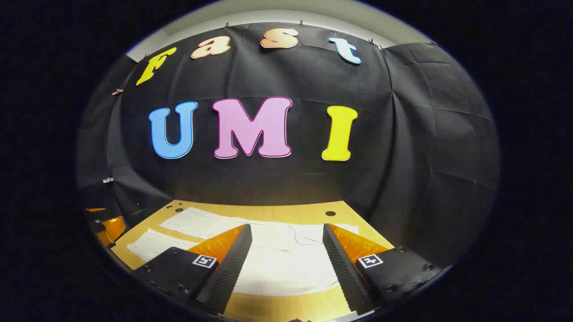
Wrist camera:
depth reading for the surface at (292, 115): 63.2 centimeters
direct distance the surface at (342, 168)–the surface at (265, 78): 66.3 centimeters
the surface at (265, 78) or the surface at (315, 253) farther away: The surface at (265, 78)
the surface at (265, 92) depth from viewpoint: 58.1 centimeters
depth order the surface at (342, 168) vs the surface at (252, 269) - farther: The surface at (342, 168)
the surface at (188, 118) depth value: 58.6 centimeters
